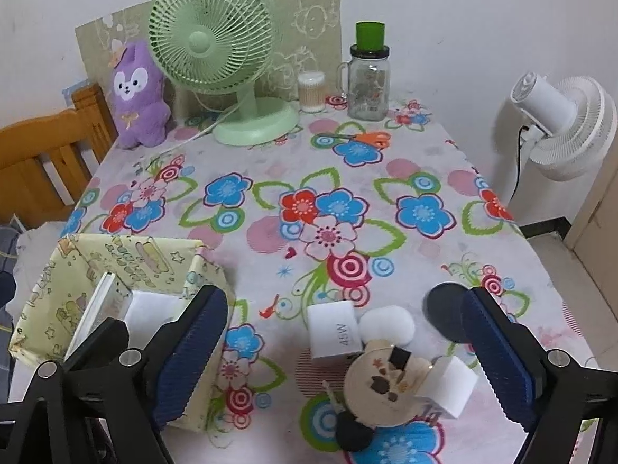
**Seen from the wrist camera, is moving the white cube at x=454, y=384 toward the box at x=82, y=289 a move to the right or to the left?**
left

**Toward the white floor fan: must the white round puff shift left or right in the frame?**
right

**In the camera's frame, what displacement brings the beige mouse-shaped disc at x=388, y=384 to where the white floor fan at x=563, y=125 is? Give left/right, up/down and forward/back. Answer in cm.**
48.9 right, 34.0 up, 39.0 forward

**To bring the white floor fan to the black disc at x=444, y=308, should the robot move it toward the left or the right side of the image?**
left

